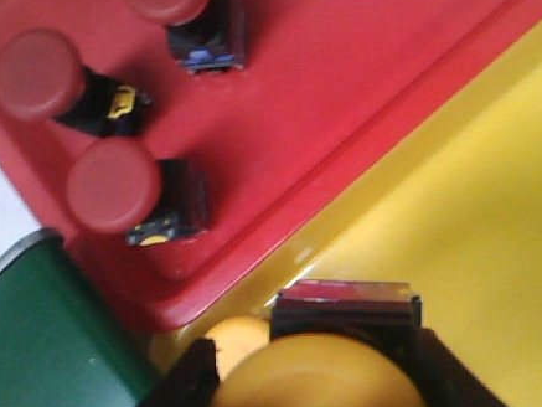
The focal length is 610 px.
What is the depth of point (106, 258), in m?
0.292
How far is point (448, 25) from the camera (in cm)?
30.9
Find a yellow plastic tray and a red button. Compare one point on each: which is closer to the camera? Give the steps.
Yellow plastic tray: pixel (541, 211), depth: about 29.3 cm
Red button: pixel (113, 186), depth: about 24.4 cm
Depths: 24.4 < 29.3
Closer: red button
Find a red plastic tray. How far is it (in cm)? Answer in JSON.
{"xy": [370, 26], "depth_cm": 31.5}
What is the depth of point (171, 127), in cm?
32.6
